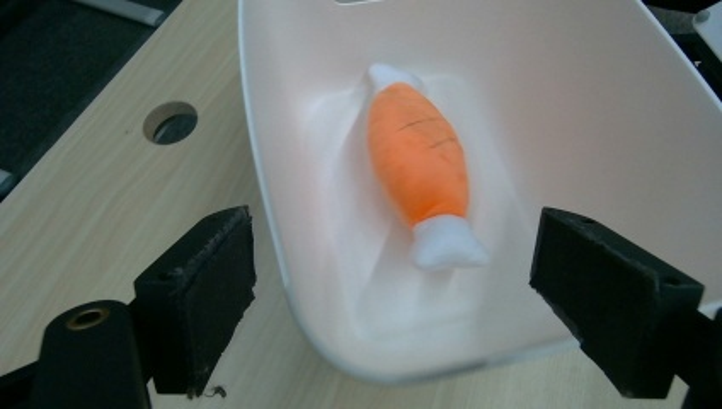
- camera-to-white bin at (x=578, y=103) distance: 24.4 cm.
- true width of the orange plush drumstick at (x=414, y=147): 6.0 cm.
